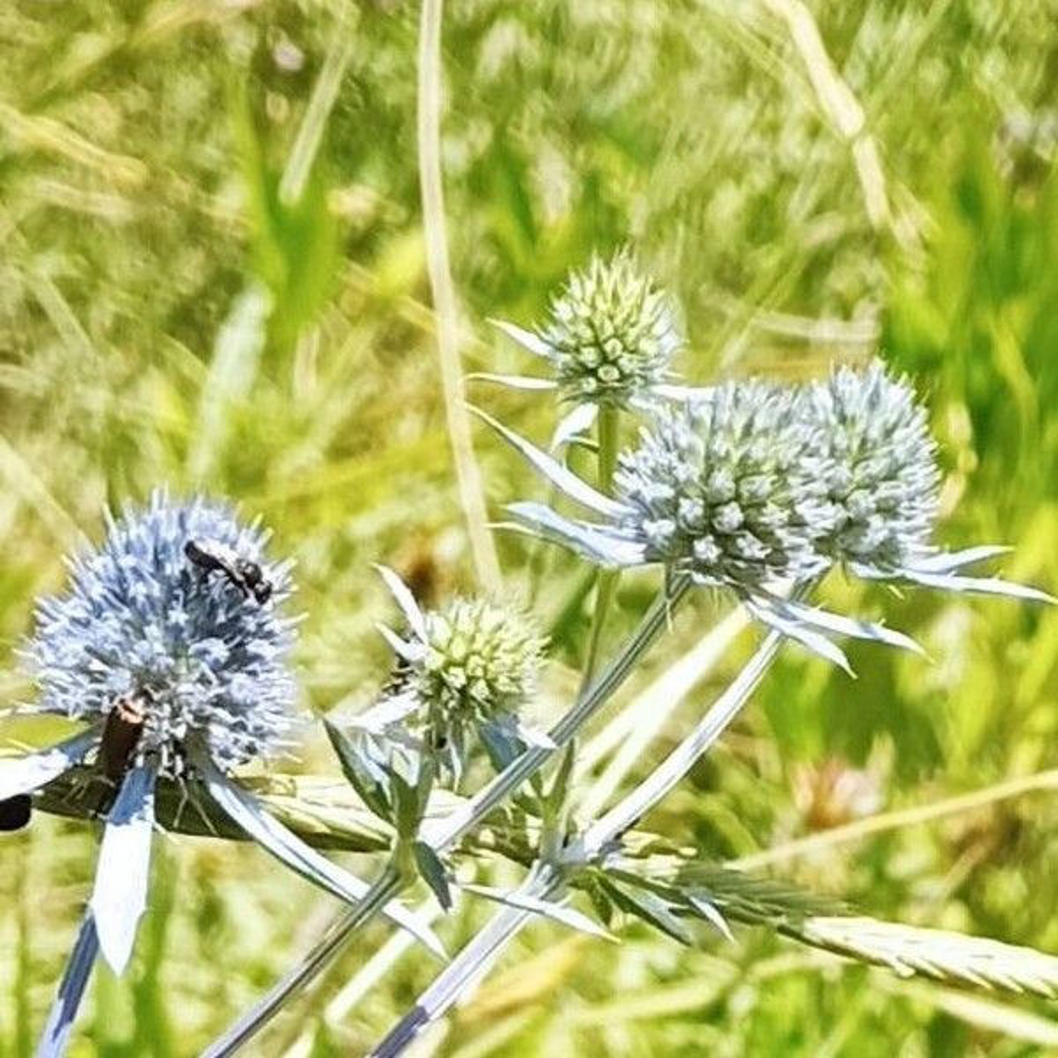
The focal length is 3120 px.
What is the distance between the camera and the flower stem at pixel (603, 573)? approx. 21.7 cm
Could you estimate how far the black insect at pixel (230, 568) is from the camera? approx. 20.1 cm
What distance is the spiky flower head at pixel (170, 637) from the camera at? approx. 20.6 cm
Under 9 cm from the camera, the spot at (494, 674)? no
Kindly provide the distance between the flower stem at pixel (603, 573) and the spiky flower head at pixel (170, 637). approx. 3.1 cm
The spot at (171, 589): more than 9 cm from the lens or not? yes
